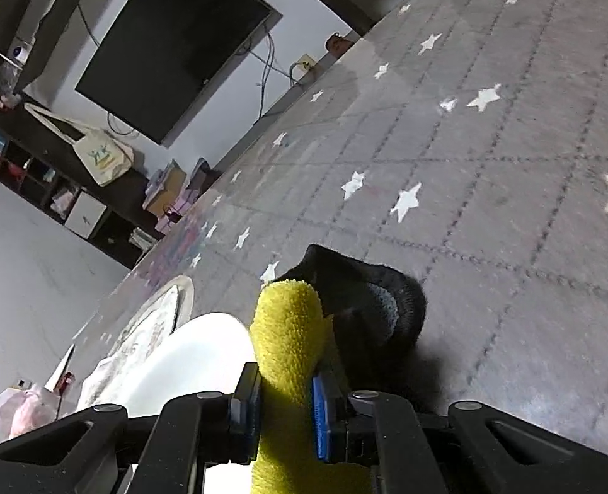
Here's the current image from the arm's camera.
What's the straight distance from the point at (377,293) over to the point at (21,407)? (in mm) A rough figure will do. 745mm.
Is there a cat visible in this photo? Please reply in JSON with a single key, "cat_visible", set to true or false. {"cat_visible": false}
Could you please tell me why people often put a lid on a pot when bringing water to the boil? A lid traps heat and steam, so the water boils faster.
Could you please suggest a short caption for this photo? Gripper above a star-patterned surface
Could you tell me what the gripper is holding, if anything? The gripper is holding a yellow, fuzzy cloth item.
Does the point at (21,407) lie beyond 300mm of the camera? (Y/N) Y.
